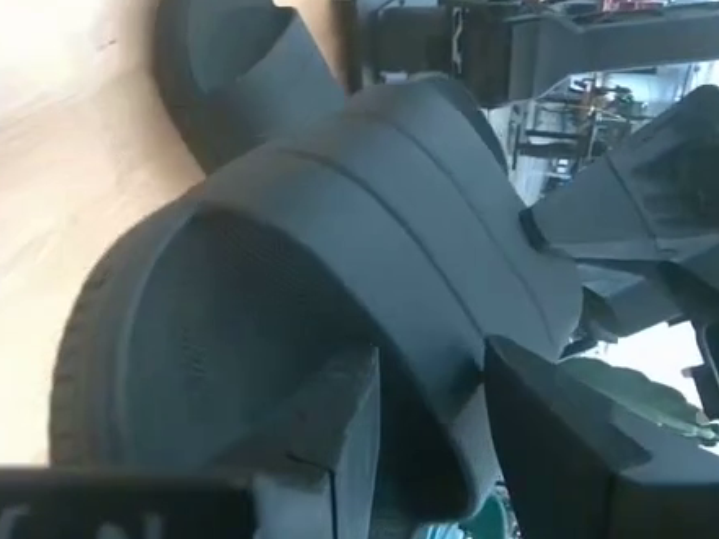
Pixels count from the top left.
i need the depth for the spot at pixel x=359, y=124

About 127 mm.

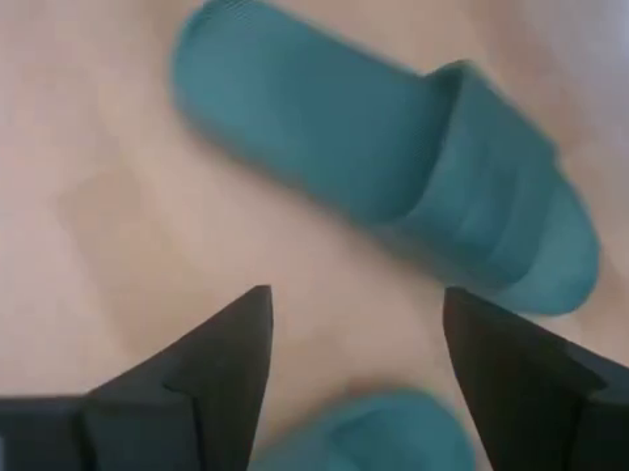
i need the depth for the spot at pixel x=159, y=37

About 245 mm.

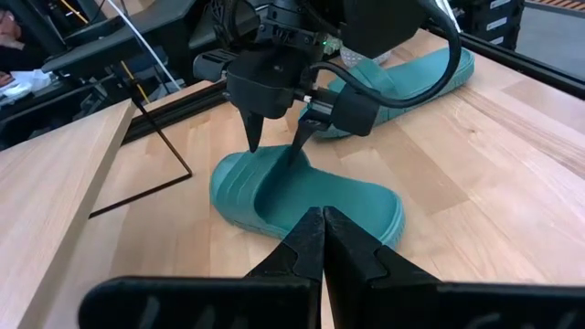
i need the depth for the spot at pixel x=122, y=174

About 548 mm.

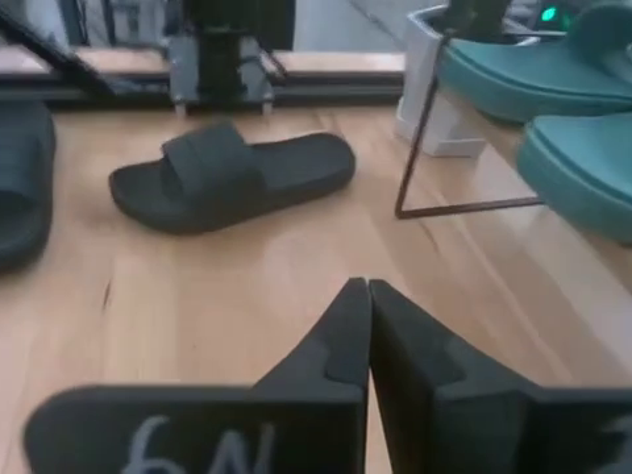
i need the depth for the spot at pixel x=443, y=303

About 358 mm.

